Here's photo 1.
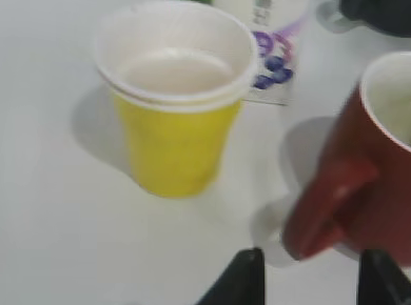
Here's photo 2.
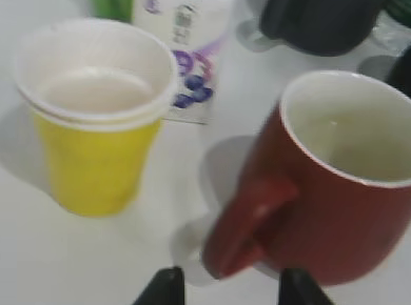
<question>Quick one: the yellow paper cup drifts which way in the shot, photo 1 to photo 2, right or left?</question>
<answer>Left</answer>
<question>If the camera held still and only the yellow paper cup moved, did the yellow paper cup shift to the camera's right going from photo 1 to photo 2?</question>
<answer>No</answer>
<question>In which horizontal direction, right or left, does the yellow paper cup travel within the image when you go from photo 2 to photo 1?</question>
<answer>Right</answer>
